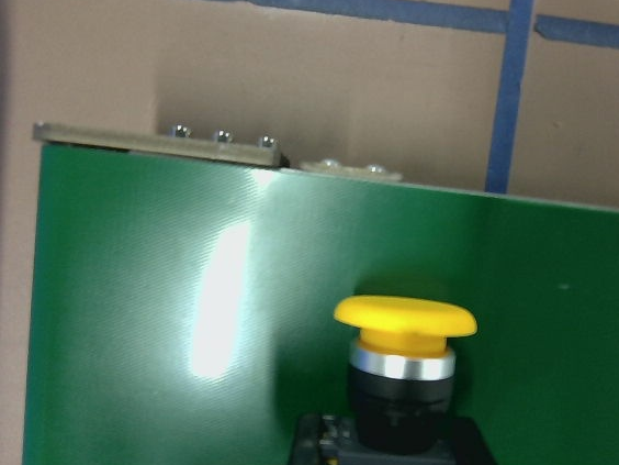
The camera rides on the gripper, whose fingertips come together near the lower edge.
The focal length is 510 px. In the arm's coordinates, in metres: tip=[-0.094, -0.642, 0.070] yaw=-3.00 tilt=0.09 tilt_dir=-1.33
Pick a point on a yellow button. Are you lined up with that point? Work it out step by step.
Yellow button: at (411, 327)
Where the gripper would land: (393, 445)
Gap right in the image ≈ 0.004 m
Gap up in the image ≈ 0.041 m
Image right, in the arm's axes = (cos(yaw), sin(yaw)) = (cos(-3.00), sin(-3.00)) = (-0.990, -0.141)
Image up, in the arm's axes = (-sin(yaw), cos(yaw)) = (0.141, -0.990)
Move = gap right × image right + gap up × image up = 0.004 × (-0.990, -0.141) + 0.041 × (0.141, -0.990) = (0.002, -0.041) m
Target = tip + move = (-0.094, -0.642) + (0.002, -0.041) = (-0.092, -0.683) m
Distance to move = √(0.002² + (-0.041)²) = 0.041 m
Lined up (within 0.02 m)? 0.041 ≥ 0.02, so no
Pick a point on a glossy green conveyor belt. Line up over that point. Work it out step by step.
Glossy green conveyor belt: at (191, 277)
Where the gripper would land: (393, 445)
Gap right in the image ≈ -0.065 m
Gap up in the image ≈ 0.054 m
Image right, in the arm's axes = (cos(yaw), sin(yaw)) = (cos(-3.00), sin(-3.00)) = (-0.990, -0.141)
Image up, in the arm's axes = (-sin(yaw), cos(yaw)) = (0.141, -0.990)
Move = gap right × image right + gap up × image up = -0.065 × (-0.990, -0.141) + 0.054 × (0.141, -0.990) = (0.072, -0.044) m
Target = tip + move = (-0.094, -0.642) + (0.072, -0.044) = (-0.022, -0.686) m
Distance to move = √(0.072² + (-0.044)²) = 0.084 m
Lined up already (within 0.02 m)? 0.084 ≥ 0.02, so no
